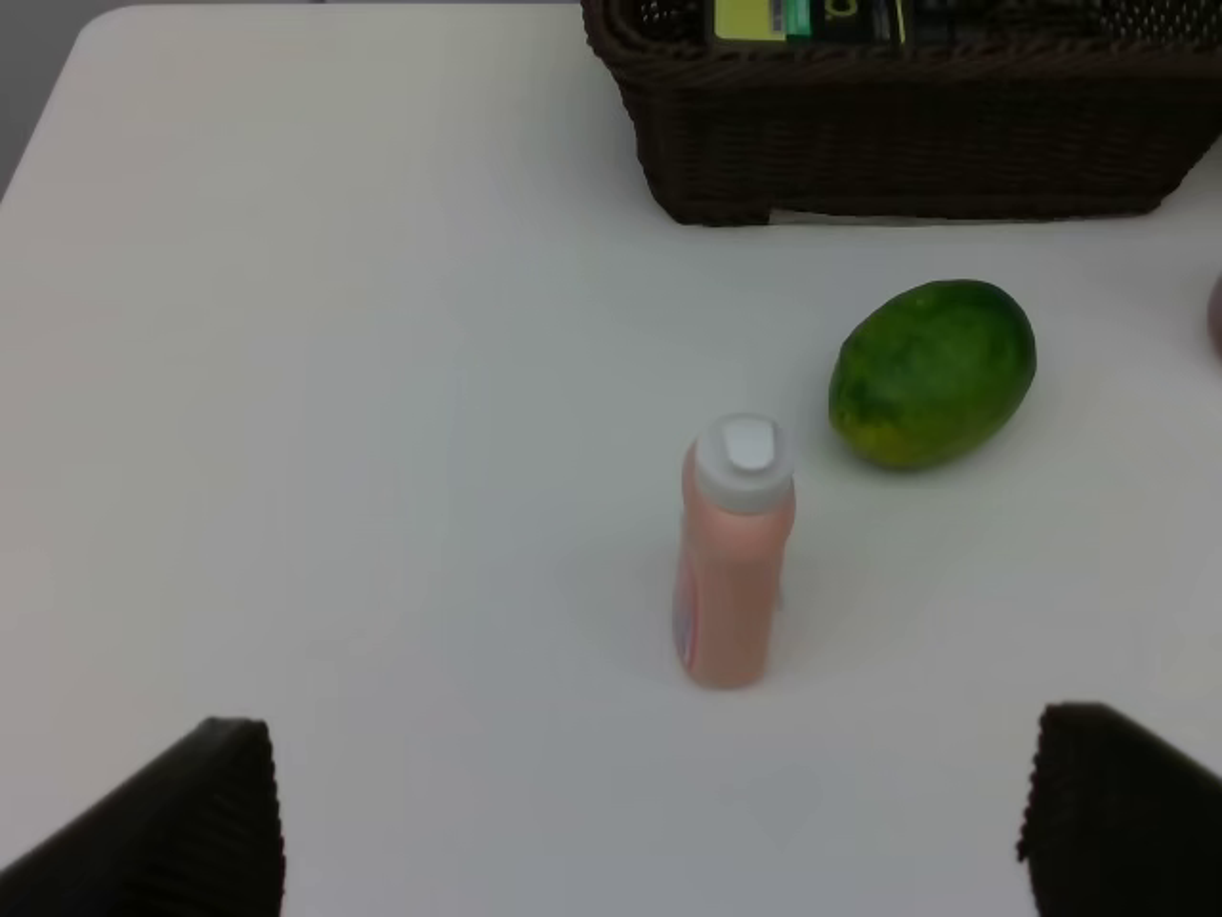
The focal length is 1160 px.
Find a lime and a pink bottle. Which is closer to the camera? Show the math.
Lime: at (932, 373), depth ≈ 40.9 cm
Pink bottle: at (734, 554), depth ≈ 33.0 cm
Compare the depths: 33.0 < 40.9
Closer to the camera: pink bottle
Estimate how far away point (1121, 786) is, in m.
0.101
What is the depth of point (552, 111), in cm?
60.1
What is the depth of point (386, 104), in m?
0.603
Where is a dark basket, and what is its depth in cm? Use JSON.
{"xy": [917, 153], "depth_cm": 49.9}
